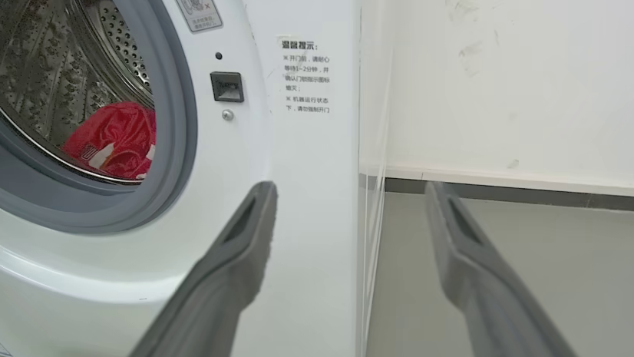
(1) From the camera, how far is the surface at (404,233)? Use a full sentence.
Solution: The surface at (404,233) is at a depth of 861 mm.
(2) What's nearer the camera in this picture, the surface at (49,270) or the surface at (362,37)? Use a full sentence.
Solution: Comparing how far the surface at (49,270) and the surface at (362,37) are from the camera, the nearer is the surface at (362,37).
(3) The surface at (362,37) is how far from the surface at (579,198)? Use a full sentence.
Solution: The segment joining the surface at (579,198) and the surface at (362,37) has a length of 878 mm.
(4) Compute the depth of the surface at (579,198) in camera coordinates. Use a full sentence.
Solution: The depth of the surface at (579,198) is 864 mm.
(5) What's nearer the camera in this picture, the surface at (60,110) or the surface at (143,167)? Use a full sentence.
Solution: In this photo, of the surface at (60,110) and the surface at (143,167), the one closer to the camera is the surface at (143,167).
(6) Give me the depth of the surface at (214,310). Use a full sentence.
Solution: The surface at (214,310) appears at a camera distance of 75 mm.
